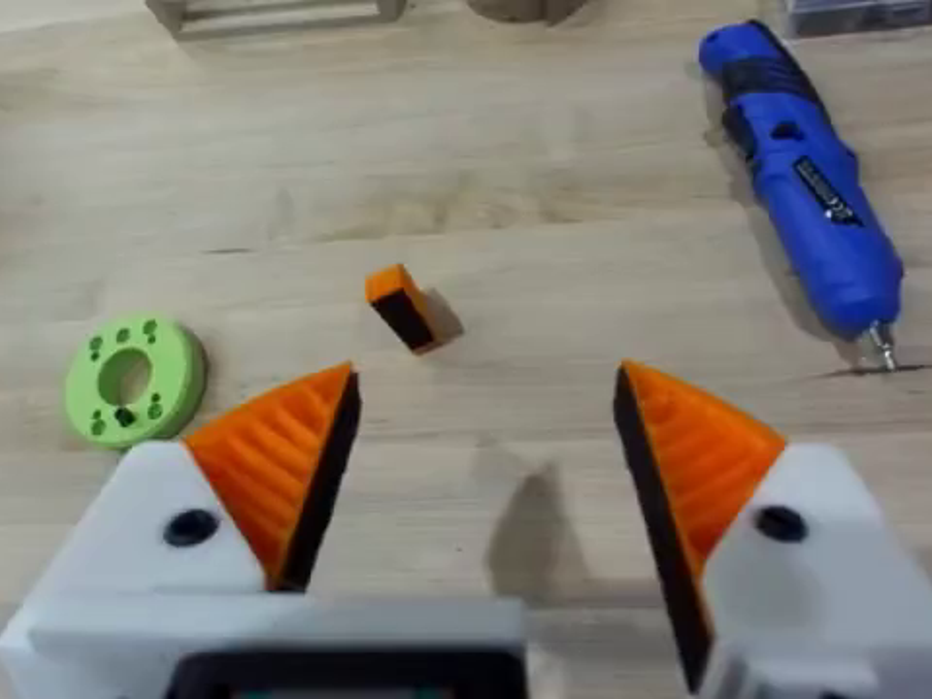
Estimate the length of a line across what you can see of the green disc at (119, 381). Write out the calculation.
Physical span ≈ 9.1 cm
Edge pixels: (66, 381), (204, 381)
Span in the image = 204 − 66 = 138 px
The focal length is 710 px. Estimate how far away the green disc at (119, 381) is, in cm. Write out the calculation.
Depth = focal length × physical span / span in the image = 710 × 9.1 / 138 = 46.8 cm
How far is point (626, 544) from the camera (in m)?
0.374
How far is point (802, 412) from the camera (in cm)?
37.9
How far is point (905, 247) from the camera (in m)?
0.397
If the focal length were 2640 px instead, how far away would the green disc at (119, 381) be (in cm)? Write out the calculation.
Depth = focal length × physical span / span in the image = 2640 × 9.1 / 138 = 174.1 cm
